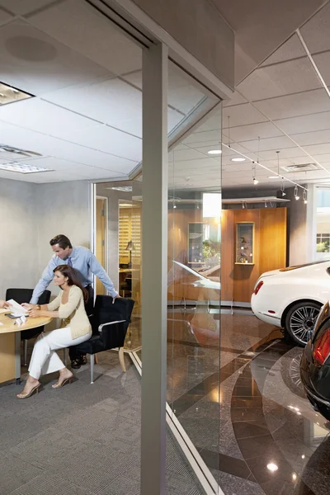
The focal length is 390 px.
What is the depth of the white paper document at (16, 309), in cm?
459.8
